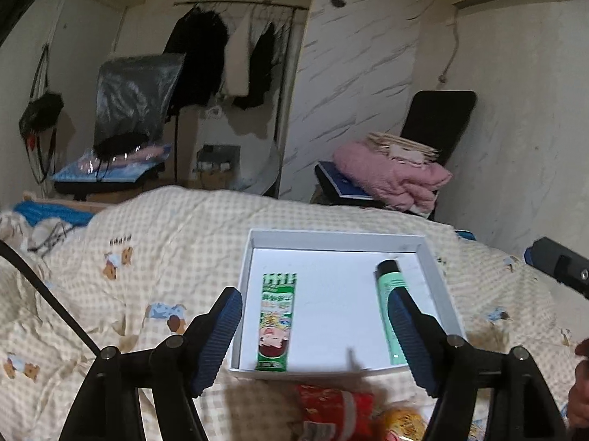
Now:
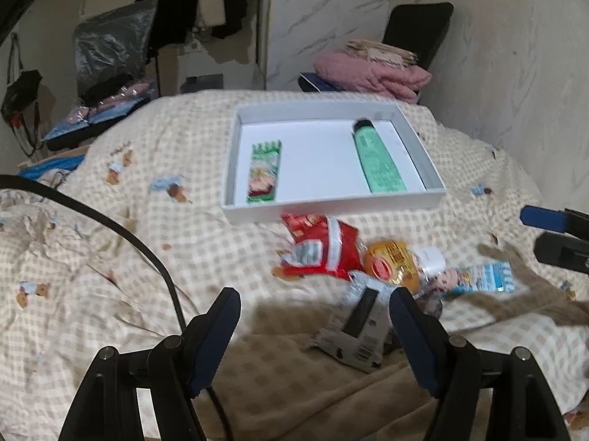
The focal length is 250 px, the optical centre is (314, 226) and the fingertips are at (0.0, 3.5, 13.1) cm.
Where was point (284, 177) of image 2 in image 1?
[297, 325]
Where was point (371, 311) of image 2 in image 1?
out of view
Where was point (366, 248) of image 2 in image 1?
[379, 419]
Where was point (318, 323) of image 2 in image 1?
out of view
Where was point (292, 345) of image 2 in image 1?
out of view
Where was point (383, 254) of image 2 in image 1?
[396, 427]
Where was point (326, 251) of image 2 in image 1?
[339, 429]
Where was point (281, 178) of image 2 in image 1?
[294, 327]
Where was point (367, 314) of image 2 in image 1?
out of view
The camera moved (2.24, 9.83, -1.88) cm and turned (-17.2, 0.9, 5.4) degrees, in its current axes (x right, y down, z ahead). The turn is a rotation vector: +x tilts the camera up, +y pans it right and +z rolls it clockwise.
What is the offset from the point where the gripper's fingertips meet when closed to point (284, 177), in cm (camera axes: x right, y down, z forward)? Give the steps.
Match in image 1: (297, 325)
Lens distortion: too large to triangulate
Depth by eye ≈ 31.9 cm
Right of the camera = (x - centre x) * depth / focal length = (284 - 314) * 31.9 / 250 = -3.8 cm
Down from the camera = (y - centre y) * depth / focal length = (177 - 226) * 31.9 / 250 = -6.3 cm
From the fingertips = (right, down, depth) - fingertips = (-3.8, -6.3, 31.9) - (0.0, 3.5, 13.1) = (-3.8, -9.8, 18.8) cm
If I closed now, would that point be between the fingertips? no
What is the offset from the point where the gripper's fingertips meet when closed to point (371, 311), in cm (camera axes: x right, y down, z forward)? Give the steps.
Match in image 1: out of view, so can't triangulate
Depth by eye ≈ 18.9 cm
Right of the camera ≈ 4.6 cm
Down from the camera ≈ 6.8 cm
From the fingertips = (right, down, depth) - fingertips = (4.6, 6.8, 18.9) - (0.0, 3.5, 13.1) = (4.6, 3.3, 5.8) cm
If I closed now, would that point be between the fingertips? no
